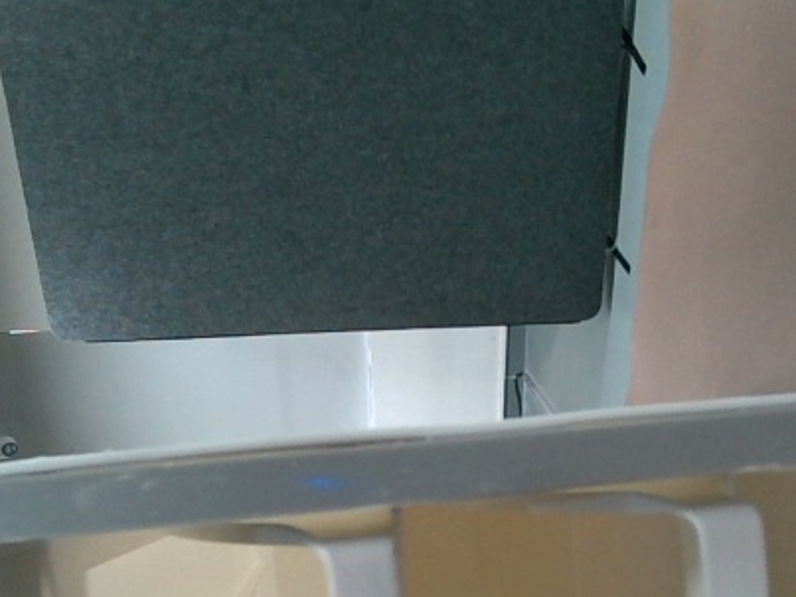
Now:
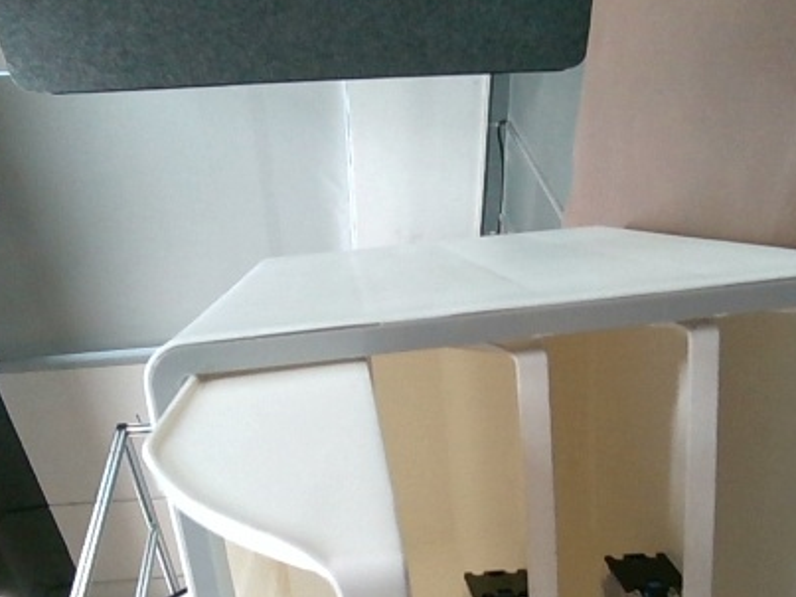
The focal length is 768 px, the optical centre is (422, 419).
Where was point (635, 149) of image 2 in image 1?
[720, 327]
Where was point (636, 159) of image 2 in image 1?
[724, 337]
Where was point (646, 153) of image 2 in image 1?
[739, 328]
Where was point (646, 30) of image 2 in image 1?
[725, 192]
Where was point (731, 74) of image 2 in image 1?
out of view
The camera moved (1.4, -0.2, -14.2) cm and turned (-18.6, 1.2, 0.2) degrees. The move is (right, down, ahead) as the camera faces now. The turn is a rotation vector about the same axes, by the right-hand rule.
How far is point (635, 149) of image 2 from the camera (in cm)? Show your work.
Match in image 1: (720, 327)
Lens distortion: small
Corrected for the turn = (720, 327) rotated by (18.6, -1.2, -0.2) degrees = (729, 55)
Disparity in x = 729 - 635 = 94 px
Pixels from centre = 729 - 422 = 307 px
Depth = (focal length · move right - pixels from centre · move ahead) / disparity = (768 · 1.4 - 307 · (-14.2)) / 94 = (1075.2 - (-4359.4)) / 94 = 5434.6 / 94 = 57.8 cm
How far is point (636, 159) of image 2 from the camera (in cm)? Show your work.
Match in image 1: (724, 337)
Lens distortion: small
Corrected for the turn = (724, 337) rotated by (18.6, -1.2, -0.2) degrees = (732, 67)
Disparity in x = 732 - 636 = 96 px
Pixels from centre = 732 - 422 = 310 px
Depth = (focal length · move right - pixels from centre · move ahead) / disparity = (768 · 1.4 - 310 · (-14.2)) / 96 = (1075.2 - (-4402)) / 96 = 5477.2 / 96 = 57.1 cm
